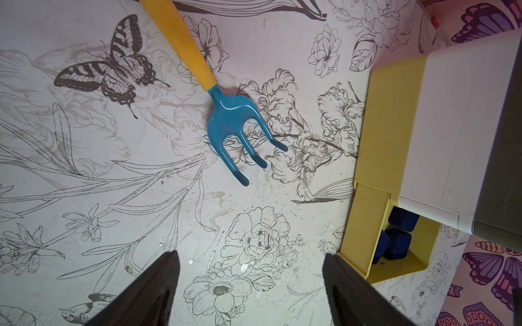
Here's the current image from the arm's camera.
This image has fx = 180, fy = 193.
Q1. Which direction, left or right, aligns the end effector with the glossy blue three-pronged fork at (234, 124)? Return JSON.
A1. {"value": "left"}

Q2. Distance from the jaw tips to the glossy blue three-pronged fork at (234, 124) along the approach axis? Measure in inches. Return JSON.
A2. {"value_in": 6.1}

